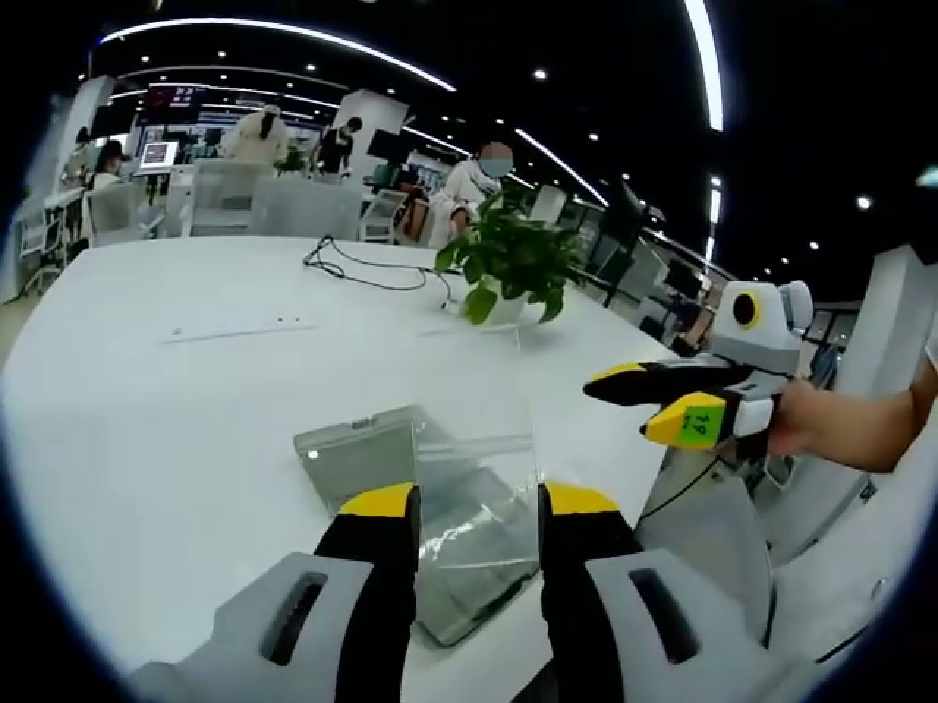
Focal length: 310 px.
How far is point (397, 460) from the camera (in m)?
0.30
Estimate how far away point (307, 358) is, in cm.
41.2
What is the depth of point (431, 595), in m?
0.20
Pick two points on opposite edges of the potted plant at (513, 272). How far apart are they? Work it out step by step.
Physical size ≈ 28.6 cm
Edge pixels: (456, 239), (563, 301)
Size in pixels = √((563 − 456)² + (301 − 239)²) = 124 px
